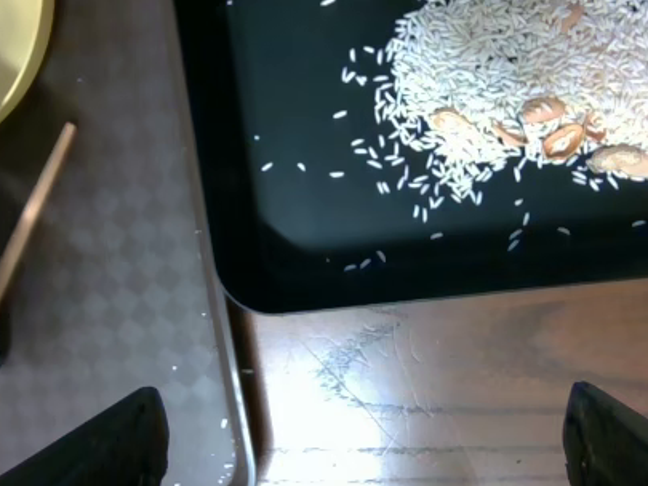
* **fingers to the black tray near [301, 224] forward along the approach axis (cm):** 17
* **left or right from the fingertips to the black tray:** left
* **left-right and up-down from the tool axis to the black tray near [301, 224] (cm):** 3 to the left, 3 down
